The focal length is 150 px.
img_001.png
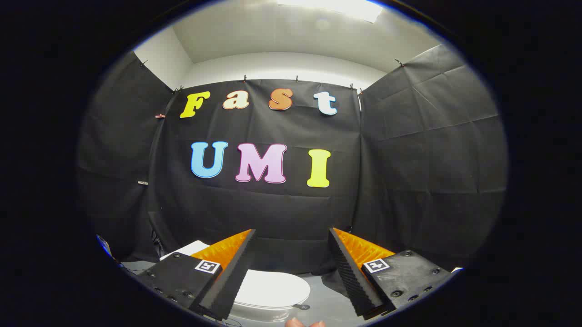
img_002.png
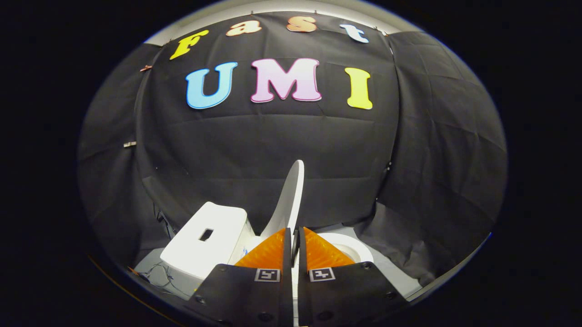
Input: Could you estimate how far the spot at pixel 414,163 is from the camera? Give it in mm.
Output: 722
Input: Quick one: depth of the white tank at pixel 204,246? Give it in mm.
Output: 313
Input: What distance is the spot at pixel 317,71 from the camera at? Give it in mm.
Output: 655
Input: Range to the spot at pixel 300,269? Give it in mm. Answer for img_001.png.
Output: 992
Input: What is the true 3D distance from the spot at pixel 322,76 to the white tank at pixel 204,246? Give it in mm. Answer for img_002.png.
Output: 1030
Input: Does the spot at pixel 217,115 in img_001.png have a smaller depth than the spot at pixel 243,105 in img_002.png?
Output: No.
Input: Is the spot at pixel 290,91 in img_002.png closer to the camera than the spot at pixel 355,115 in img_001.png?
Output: Yes.
